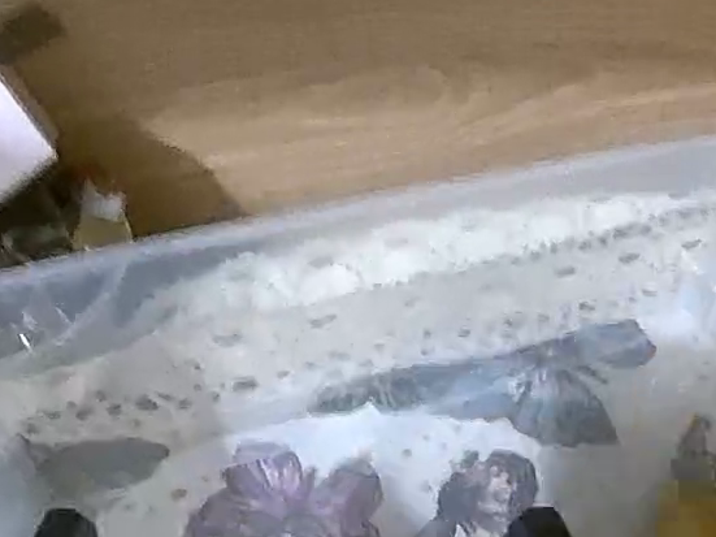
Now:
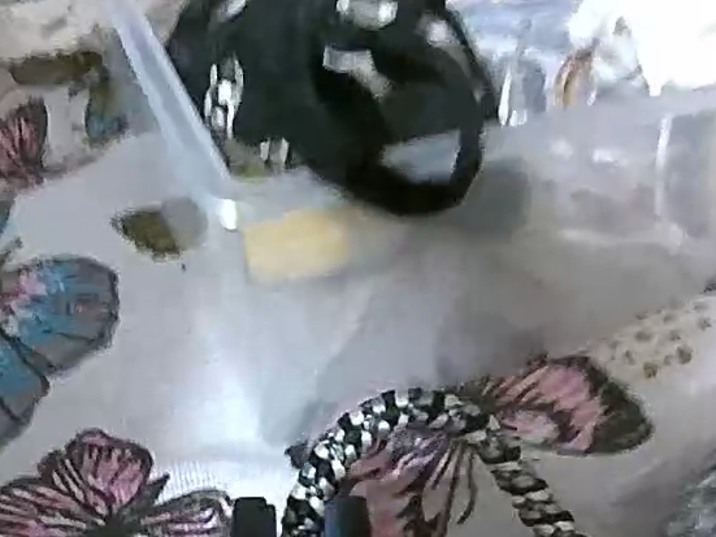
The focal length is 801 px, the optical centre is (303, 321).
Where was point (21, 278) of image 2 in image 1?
out of view
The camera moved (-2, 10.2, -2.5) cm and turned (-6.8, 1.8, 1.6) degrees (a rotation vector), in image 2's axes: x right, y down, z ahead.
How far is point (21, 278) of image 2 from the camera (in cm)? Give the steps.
Match in image 1: out of view, so can't triangulate
Estimated depth ≈ 19.0 cm
